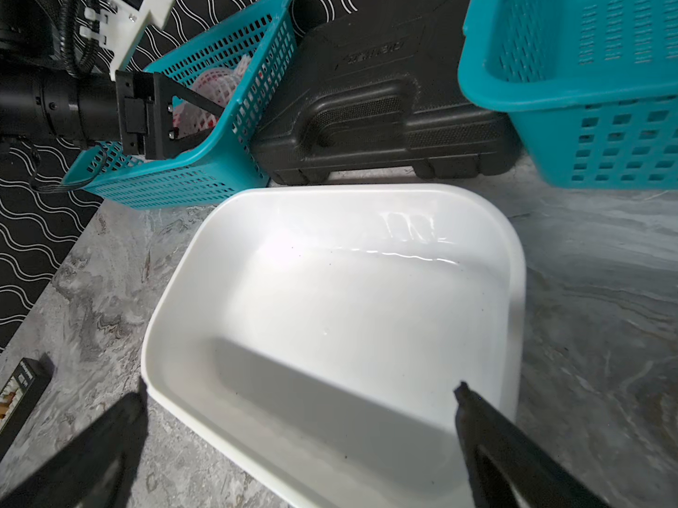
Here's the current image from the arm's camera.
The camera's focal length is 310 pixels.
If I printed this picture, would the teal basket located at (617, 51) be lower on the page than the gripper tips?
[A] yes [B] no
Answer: [B] no
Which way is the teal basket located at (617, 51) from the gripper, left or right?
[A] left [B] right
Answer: [B] right
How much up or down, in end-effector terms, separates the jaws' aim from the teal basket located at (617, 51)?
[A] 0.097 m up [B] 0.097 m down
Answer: [A] 0.097 m up
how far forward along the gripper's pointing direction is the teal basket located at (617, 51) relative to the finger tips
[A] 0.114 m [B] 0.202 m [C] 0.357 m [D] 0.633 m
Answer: [B] 0.202 m
